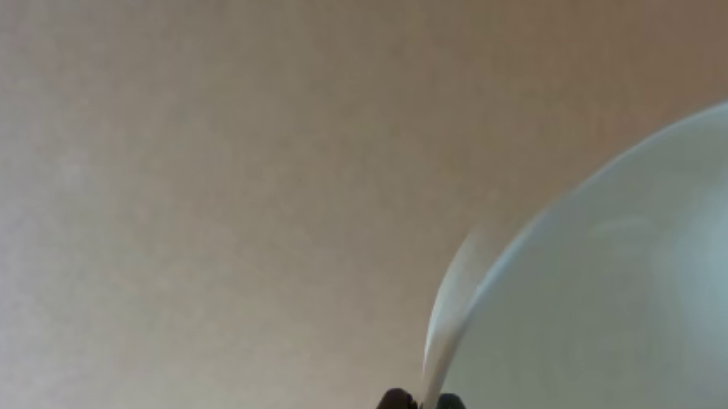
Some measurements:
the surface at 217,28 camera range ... 24 cm
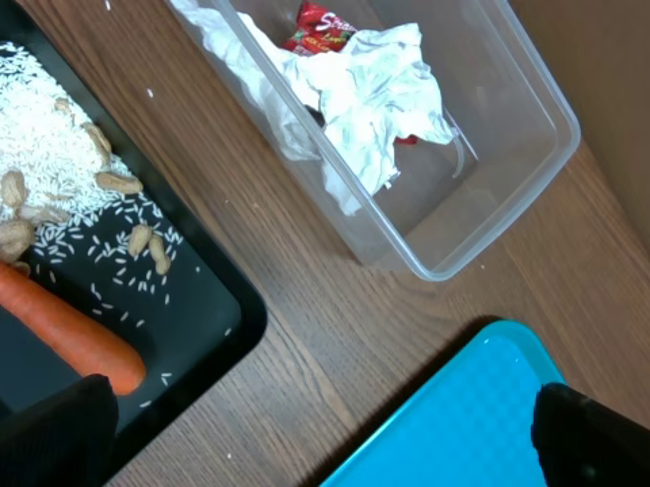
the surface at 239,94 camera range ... 33 cm
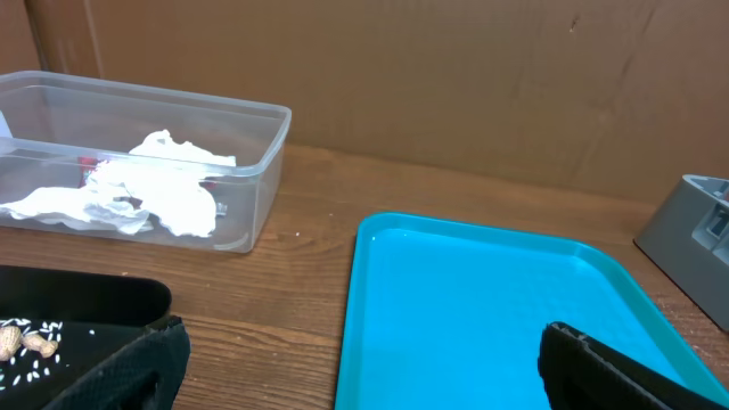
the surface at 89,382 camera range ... 6 cm
